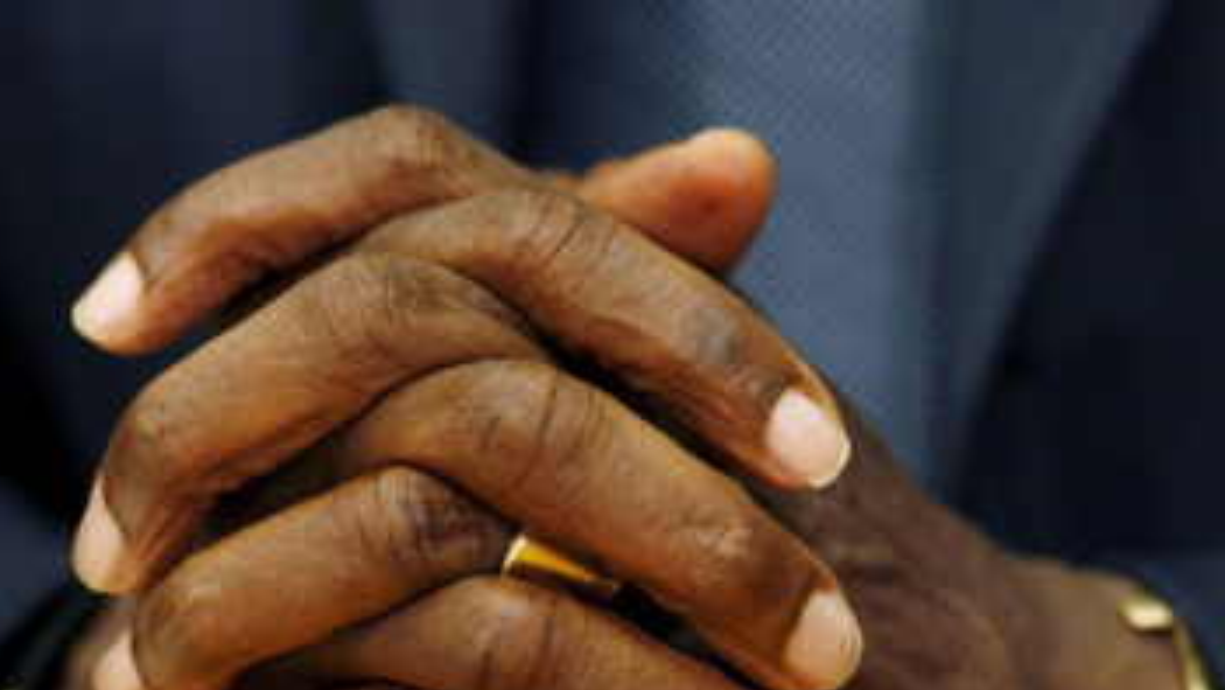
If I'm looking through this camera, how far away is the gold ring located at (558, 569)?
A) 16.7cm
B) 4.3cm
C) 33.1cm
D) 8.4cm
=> C)
